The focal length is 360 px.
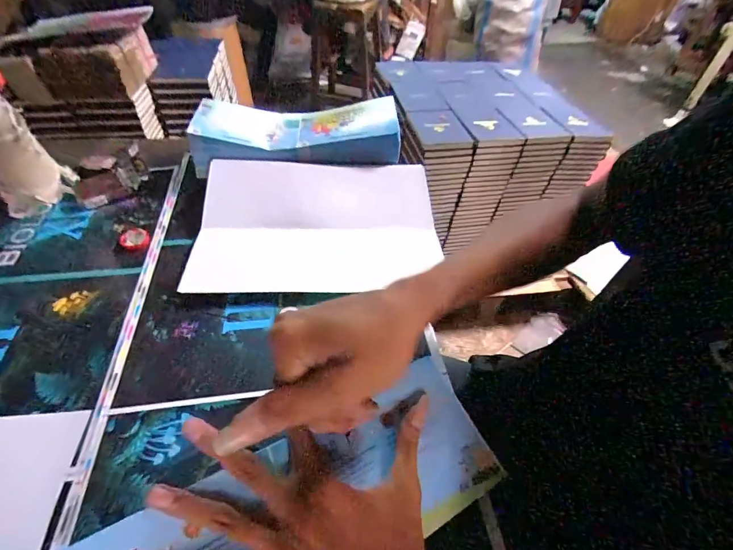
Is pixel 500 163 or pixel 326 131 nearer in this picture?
pixel 326 131

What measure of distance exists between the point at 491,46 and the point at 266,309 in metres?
2.641

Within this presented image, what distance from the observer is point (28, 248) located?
443 millimetres

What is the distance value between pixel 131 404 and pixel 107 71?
4.417ft

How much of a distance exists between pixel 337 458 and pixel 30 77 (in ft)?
5.363

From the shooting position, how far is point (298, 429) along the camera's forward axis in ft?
0.907

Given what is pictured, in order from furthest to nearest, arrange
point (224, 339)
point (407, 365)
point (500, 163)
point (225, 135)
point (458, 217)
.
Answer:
1. point (458, 217)
2. point (500, 163)
3. point (225, 135)
4. point (224, 339)
5. point (407, 365)

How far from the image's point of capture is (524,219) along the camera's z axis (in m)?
1.273

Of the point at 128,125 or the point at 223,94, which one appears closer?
the point at 128,125

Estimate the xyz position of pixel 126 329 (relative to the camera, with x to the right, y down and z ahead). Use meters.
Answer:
(-0.250, 0.057, 0.375)

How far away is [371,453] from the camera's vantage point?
0.278 metres

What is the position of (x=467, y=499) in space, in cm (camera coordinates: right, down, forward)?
(7.5, 16.8, 26.8)

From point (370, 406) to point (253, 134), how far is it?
0.446 m

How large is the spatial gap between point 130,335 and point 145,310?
3.1 cm

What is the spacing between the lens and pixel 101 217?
0.486 metres

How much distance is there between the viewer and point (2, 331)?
36.9cm

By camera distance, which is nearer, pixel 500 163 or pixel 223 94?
pixel 500 163

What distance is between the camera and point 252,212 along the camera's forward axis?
512 millimetres

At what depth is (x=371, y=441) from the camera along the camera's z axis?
0.282 meters

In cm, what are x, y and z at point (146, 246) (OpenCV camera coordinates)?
(-27.9, -3.6, 45.5)

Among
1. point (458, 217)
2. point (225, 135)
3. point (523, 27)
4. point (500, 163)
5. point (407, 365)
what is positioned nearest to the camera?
point (407, 365)

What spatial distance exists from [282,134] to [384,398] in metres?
0.439

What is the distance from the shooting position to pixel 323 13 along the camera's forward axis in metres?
2.259
